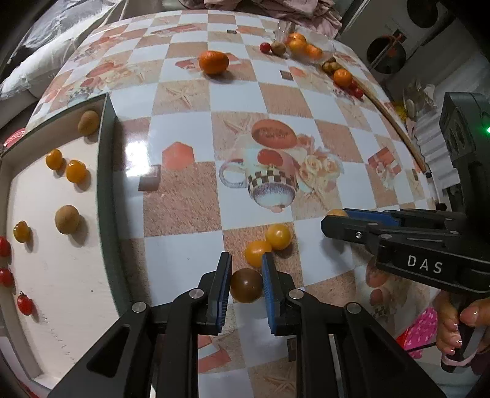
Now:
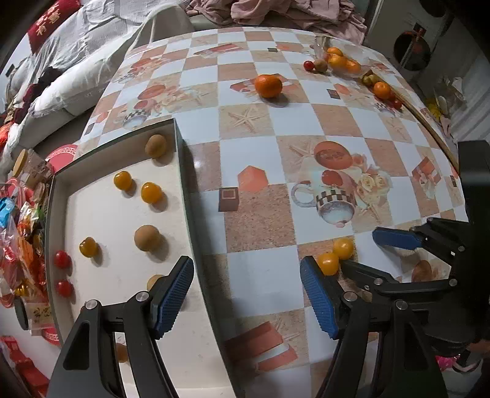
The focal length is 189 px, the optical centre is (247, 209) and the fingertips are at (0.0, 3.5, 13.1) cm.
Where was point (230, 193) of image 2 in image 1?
[152, 171]
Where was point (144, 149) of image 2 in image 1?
[77, 126]
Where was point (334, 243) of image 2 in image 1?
[268, 230]
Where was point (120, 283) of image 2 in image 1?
[47, 269]
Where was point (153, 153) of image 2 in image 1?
[83, 130]
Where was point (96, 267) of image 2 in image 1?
[28, 253]
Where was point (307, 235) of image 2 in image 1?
[234, 219]
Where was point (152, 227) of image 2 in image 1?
[71, 207]
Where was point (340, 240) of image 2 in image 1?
[274, 227]
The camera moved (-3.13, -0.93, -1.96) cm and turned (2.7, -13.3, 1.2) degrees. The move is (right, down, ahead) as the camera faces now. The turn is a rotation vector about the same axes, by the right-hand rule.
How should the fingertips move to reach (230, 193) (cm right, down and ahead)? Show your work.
In image 1: (152, 171)
Lens distortion: too large to triangulate
Estimated depth ≈ 18.8 cm
Right of the camera = (x - centre x) × depth / focal length = (230 - 247) × 18.8 / 189 = -1.7 cm
Down from the camera = (y - centre y) × depth / focal length = (193 - 209) × 18.8 / 189 = -1.6 cm
Offset = (right, down, depth) - fingertips = (-1.7, -1.6, 18.8) - (0.0, 3.5, 13.1) = (-1.7, -5.1, 5.7) cm
Between the fingers? no
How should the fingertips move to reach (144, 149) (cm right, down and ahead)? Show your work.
In image 1: (77, 126)
Lens distortion: too large to triangulate
Estimated depth ≈ 19.9 cm
Right of the camera ≈ -12.6 cm
Down from the camera ≈ -7.3 cm
Offset = (right, down, depth) - fingertips = (-12.6, -7.3, 19.9) - (0.0, 3.5, 13.1) = (-12.6, -10.8, 6.8) cm
Between the fingers? no
